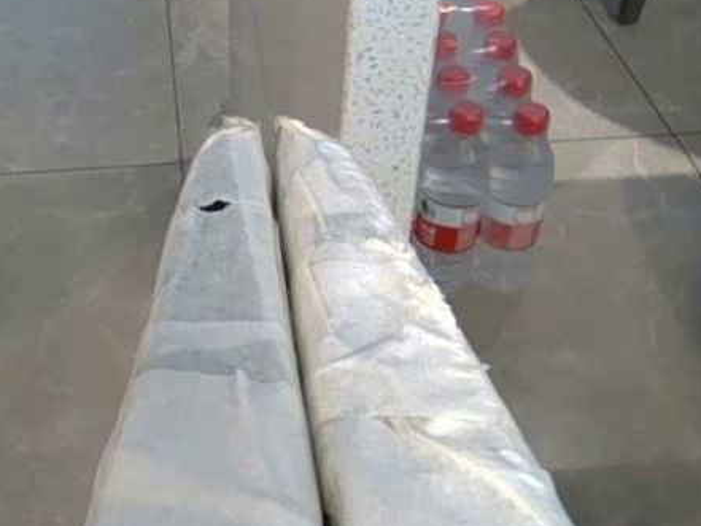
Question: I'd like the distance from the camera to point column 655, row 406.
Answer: 1.035 m

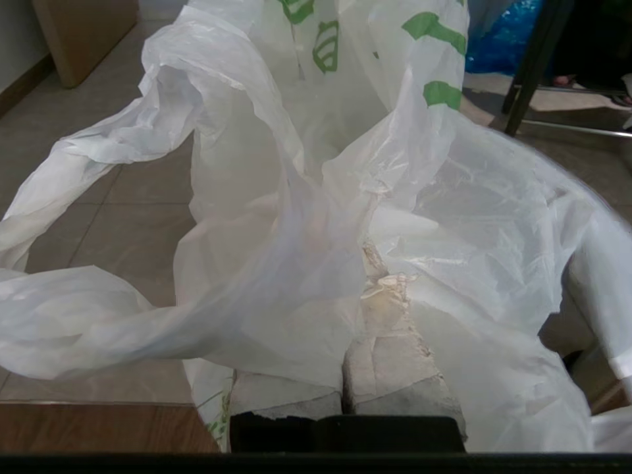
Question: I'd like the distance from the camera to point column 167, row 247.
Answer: 1.076 m

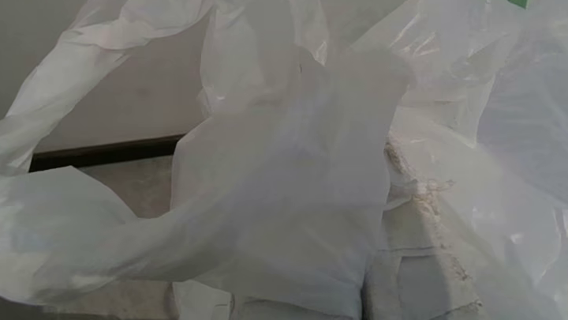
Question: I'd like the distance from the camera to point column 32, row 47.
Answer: 0.577 m

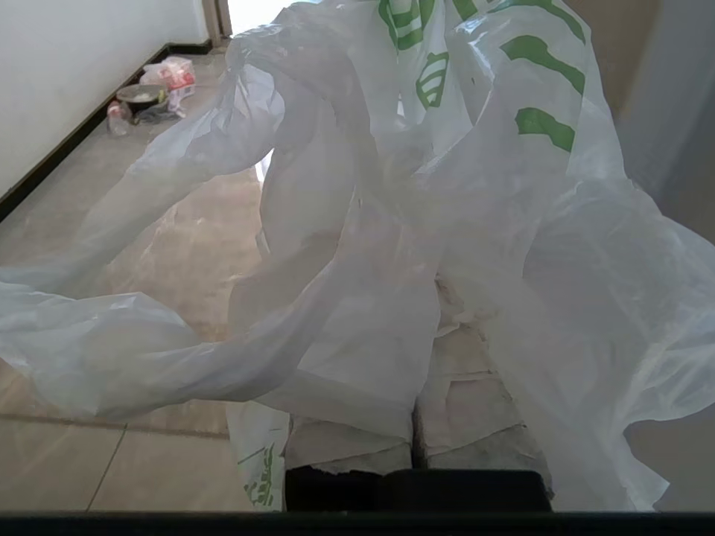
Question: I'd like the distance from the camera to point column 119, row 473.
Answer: 0.774 m

